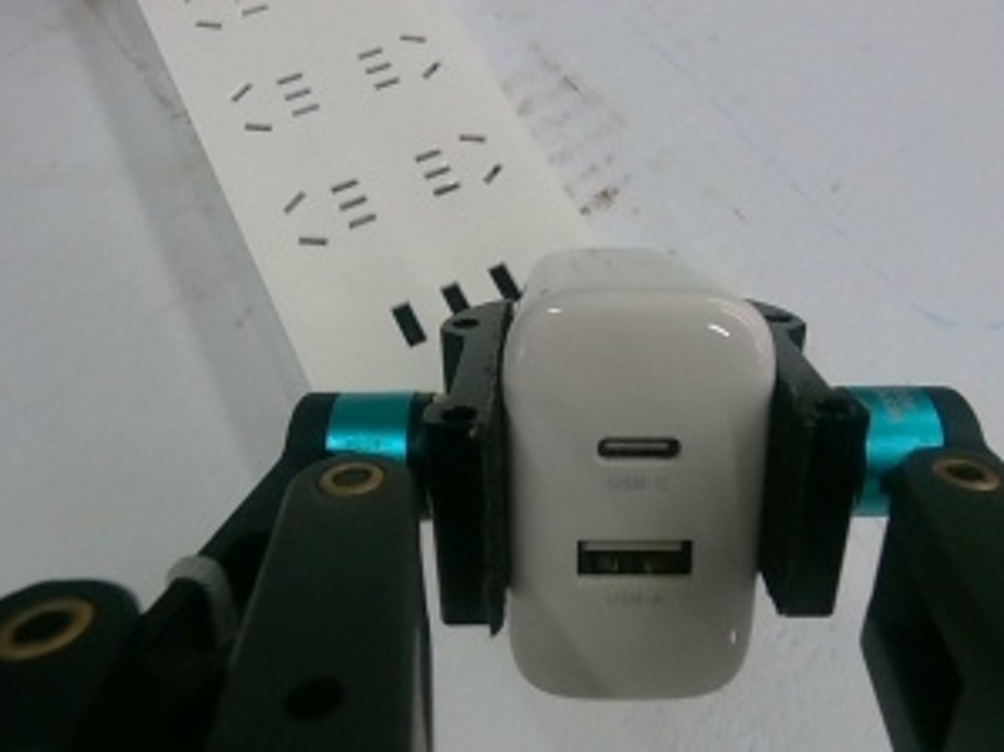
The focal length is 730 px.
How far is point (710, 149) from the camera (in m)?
0.258
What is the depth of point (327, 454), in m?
0.089
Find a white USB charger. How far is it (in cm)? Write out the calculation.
Location: (629, 488)
Opposite edges: (512, 473), (763, 473)
Size in the image = 763 - 512 = 251 px
Actual size ~ 3.3 cm
Depth = focal length * actual size / size in the image = 730 * 3.3 / 251 = 9.6 cm
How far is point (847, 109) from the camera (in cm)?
27.2
